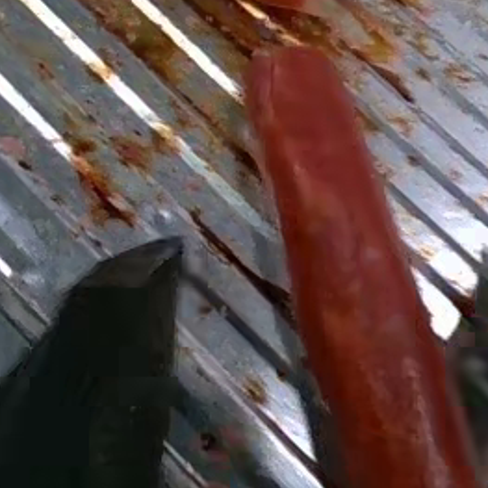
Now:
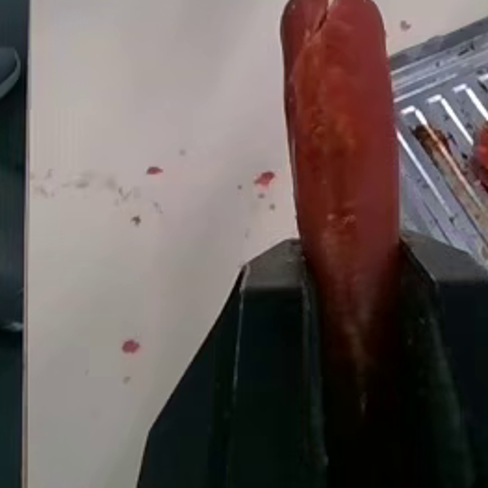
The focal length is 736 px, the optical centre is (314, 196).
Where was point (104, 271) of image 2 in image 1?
out of view
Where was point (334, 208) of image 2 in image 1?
moved
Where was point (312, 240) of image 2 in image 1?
on the gripper
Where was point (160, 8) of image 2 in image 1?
out of view
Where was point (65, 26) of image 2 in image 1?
out of view
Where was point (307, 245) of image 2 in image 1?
on the gripper
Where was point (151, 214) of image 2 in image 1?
out of view
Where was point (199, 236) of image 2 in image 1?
out of view
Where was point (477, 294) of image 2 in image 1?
on the gripper
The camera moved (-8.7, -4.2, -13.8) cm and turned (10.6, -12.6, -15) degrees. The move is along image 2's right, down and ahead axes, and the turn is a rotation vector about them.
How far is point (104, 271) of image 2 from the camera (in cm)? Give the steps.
Match in image 1: out of view, so can't triangulate
Depth ≈ 28.4 cm
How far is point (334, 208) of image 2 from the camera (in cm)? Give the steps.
Match in image 1: it moved, so can't triangulate
Depth ≈ 8.7 cm
